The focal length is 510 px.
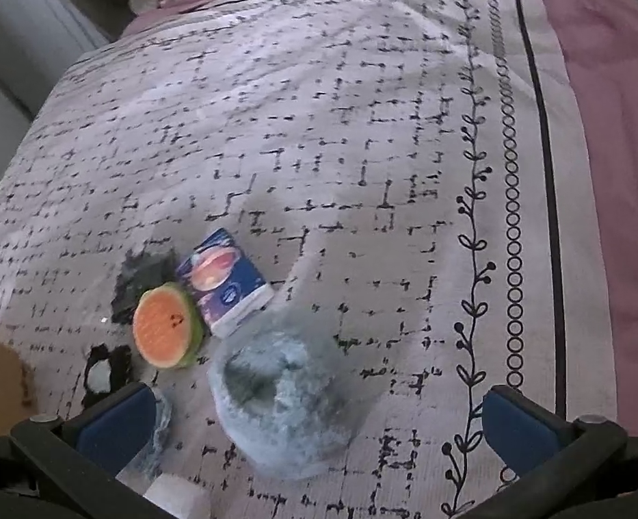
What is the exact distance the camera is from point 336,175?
0.404m

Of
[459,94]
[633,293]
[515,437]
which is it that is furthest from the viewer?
[459,94]

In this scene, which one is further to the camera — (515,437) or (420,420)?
(420,420)

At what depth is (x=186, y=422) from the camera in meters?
0.334

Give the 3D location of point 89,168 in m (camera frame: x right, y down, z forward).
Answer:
(-0.287, -0.115, 0.589)

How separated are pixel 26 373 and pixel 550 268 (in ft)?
1.517

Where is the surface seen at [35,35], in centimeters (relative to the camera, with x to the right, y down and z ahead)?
(-91.7, -72.8, 136.2)

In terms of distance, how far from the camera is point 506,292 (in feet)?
1.015

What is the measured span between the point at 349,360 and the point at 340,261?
0.240 ft

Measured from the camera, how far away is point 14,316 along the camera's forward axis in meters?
0.499

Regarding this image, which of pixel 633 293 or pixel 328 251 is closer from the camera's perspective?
pixel 633 293

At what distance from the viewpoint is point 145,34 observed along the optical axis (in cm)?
71.5

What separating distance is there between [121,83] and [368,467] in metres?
0.623

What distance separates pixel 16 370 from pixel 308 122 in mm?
356

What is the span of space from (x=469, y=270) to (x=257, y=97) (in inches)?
11.88

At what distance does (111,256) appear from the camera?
46.8cm

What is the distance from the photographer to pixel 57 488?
6.3 centimetres

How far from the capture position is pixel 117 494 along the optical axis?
0.206 ft

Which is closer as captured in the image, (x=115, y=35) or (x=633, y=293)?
(x=633, y=293)

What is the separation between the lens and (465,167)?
1.196 feet

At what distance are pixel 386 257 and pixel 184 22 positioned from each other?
21.35 inches

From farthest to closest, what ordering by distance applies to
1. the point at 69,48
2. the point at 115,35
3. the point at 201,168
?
the point at 69,48, the point at 115,35, the point at 201,168

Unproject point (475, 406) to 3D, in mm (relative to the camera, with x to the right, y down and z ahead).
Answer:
(90, 84, 276)
